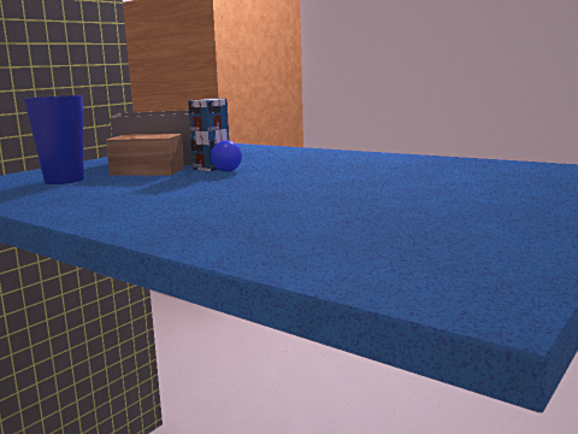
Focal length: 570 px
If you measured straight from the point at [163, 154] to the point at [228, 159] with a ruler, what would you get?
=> 9.0 cm
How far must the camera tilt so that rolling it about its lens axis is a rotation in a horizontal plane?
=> 75°
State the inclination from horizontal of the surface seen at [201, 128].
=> 90°
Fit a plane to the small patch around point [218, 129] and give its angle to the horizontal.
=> 90°
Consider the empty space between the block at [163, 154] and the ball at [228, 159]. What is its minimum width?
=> 5.0 cm
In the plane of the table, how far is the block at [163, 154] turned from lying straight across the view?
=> 10°
